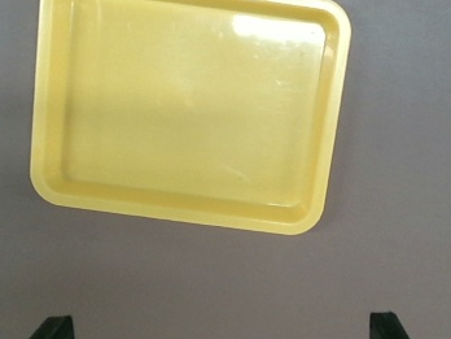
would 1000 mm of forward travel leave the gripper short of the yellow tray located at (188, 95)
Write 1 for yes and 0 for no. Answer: 0
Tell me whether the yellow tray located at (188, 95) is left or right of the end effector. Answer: left
